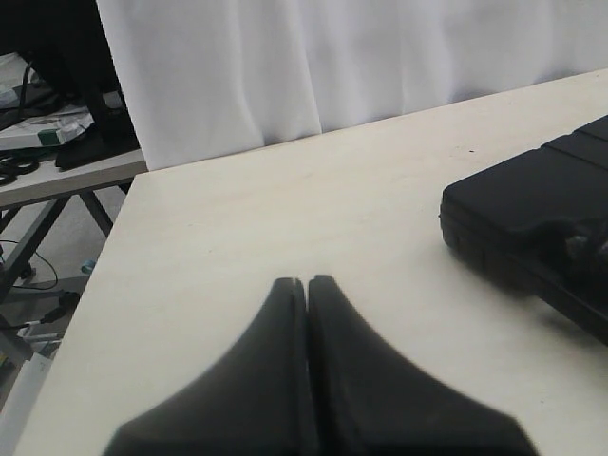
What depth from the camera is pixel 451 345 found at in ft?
1.09

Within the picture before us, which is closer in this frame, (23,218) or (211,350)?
(211,350)

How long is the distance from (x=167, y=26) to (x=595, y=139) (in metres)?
0.49

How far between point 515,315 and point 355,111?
41.3cm

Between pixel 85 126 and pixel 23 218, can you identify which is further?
pixel 23 218

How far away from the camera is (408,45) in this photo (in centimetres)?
63.7

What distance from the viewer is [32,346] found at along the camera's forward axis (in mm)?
1117

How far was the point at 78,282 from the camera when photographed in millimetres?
1525

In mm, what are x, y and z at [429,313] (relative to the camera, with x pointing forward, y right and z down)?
(359, 98, 82)

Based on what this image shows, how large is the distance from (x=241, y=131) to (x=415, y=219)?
312mm

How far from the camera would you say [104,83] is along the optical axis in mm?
801

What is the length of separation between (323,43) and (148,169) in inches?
12.38

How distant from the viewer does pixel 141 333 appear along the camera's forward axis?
1.332 feet

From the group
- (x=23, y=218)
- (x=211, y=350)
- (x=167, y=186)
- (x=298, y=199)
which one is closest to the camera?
(x=211, y=350)

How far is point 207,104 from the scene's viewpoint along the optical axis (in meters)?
0.65

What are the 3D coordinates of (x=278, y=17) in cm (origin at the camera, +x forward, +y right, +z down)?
(59.1, -2.9, -23.8)

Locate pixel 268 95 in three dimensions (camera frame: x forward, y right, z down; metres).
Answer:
(0.647, -0.047, -0.154)

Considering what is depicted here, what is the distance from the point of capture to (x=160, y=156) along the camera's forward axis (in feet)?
2.26

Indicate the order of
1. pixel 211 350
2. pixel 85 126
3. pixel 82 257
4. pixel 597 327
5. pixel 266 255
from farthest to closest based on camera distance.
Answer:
1. pixel 82 257
2. pixel 85 126
3. pixel 266 255
4. pixel 211 350
5. pixel 597 327

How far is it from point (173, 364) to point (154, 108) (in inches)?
15.44

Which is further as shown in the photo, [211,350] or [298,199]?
[298,199]

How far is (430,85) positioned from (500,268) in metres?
0.39

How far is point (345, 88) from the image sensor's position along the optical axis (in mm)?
663
